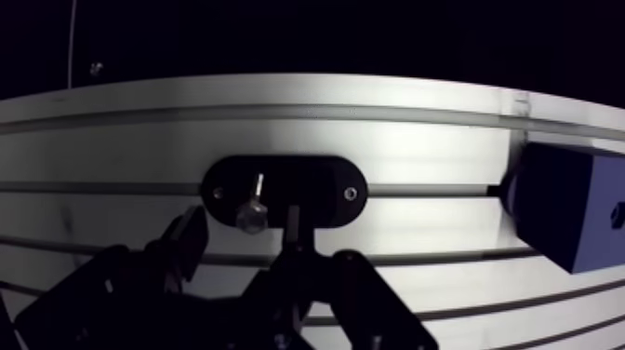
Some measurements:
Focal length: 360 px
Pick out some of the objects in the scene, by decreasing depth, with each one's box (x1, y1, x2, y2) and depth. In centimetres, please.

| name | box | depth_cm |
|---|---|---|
| black oval plate | [201, 155, 368, 228] | 21.7 |
| metal key | [236, 173, 268, 235] | 17.8 |

